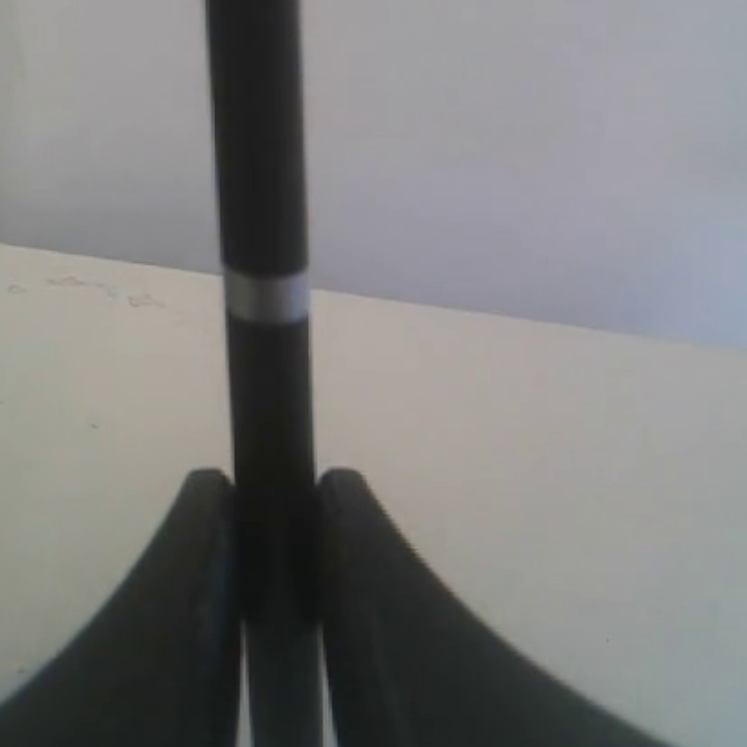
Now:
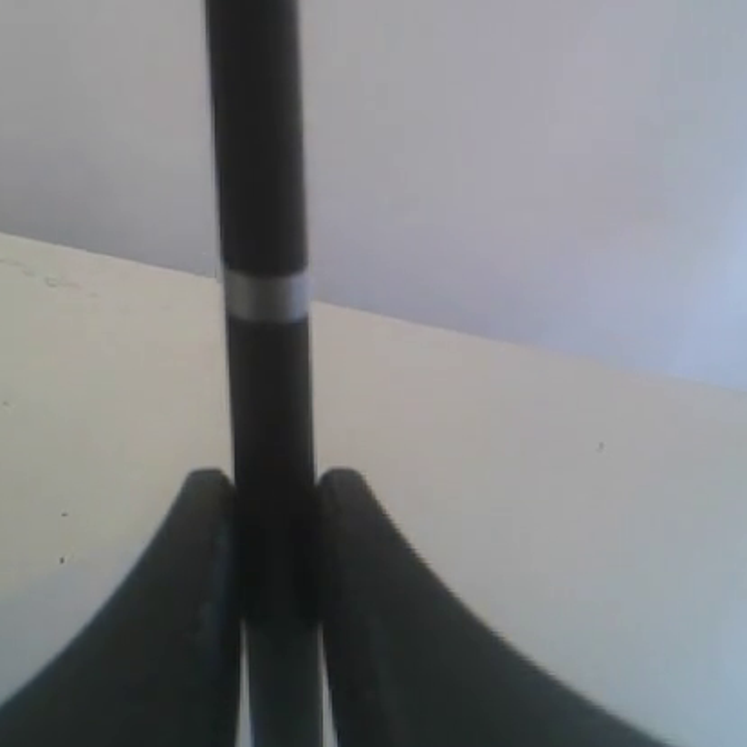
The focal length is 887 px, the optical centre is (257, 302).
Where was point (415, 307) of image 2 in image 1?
[523, 306]
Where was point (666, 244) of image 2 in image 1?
out of view
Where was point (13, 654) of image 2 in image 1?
hidden
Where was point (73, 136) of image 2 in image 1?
[149, 152]
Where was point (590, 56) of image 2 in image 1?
[704, 13]
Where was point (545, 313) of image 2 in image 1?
[671, 303]
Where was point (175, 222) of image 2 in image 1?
hidden
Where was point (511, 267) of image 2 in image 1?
[628, 255]
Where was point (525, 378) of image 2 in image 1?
[656, 374]
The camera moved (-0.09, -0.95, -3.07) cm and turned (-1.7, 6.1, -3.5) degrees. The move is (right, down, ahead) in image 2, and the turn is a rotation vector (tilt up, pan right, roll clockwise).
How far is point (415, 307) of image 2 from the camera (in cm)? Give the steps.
In image 1: (523, 306)
Lens distortion: small
Corrected for the turn = (523, 306) rotated by (1.7, -6.1, 3.5) degrees = (423, 293)
Parallax in y = 293 - 307 = -14 px
Pixels from centre = 293 - 302 = -9 px
Depth = (focal length * move down - pixels from centre * move ahead) / parallax = (887 * (-0.95) - (-9) * (-3.07)) / (-14) = (-842.65 - 27.63) / (-14) = -870.28 / (-14) = 62.2 cm
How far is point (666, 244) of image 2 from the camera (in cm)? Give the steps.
In image 1: out of view, so can't triangulate
Depth by eye ≈ 56.2 cm
